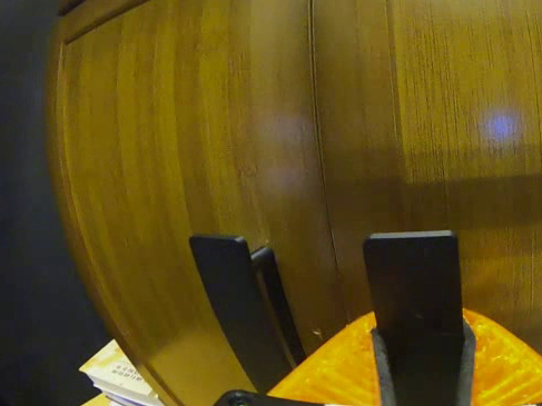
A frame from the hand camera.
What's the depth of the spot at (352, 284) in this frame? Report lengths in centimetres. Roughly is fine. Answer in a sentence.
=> The depth of the spot at (352, 284) is 16 cm.
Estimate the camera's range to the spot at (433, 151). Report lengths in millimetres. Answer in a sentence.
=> The spot at (433, 151) has a depth from the camera of 121 mm.
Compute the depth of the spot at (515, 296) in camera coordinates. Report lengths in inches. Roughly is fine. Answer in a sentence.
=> The camera is separated from the spot at (515, 296) by 5 in.
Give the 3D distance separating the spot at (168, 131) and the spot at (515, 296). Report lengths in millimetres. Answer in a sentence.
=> A straight line from the spot at (168, 131) to the spot at (515, 296) would be 196 mm long.
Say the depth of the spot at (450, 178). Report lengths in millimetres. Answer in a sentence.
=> In camera coordinates, the spot at (450, 178) has a depth of 121 mm.
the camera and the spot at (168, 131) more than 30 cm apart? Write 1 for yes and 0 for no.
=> 0
